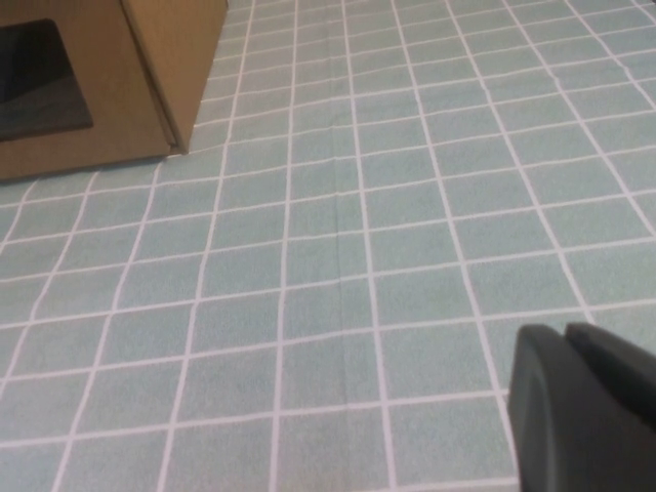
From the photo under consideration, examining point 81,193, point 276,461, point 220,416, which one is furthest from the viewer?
point 81,193

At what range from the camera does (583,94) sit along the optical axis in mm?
414

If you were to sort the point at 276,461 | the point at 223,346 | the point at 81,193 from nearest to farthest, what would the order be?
the point at 276,461
the point at 223,346
the point at 81,193

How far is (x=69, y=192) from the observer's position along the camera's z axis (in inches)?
17.13

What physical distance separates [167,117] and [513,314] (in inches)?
10.56

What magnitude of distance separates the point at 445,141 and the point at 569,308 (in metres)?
0.157

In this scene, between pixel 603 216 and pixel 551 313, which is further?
pixel 603 216

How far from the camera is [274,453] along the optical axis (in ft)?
0.834

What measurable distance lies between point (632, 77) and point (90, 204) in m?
0.374

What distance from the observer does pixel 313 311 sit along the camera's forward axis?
0.309 meters

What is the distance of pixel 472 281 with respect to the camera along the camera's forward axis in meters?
0.306

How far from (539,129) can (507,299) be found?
0.150 m

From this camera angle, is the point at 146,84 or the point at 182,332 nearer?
the point at 182,332

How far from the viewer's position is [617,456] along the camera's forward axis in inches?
2.64

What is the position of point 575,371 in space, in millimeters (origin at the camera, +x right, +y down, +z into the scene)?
(37, 17, 91)

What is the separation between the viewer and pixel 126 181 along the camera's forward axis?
43.2 centimetres

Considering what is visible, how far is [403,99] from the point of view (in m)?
0.451

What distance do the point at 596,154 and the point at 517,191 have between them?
0.183 feet

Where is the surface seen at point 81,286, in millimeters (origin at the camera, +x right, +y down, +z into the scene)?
(-136, 19, 357)

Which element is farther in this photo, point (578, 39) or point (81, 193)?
point (578, 39)

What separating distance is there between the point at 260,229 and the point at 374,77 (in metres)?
0.188

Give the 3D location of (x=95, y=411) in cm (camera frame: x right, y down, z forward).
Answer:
(-10.3, 7.3, 28.8)

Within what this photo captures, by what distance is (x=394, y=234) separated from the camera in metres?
0.342
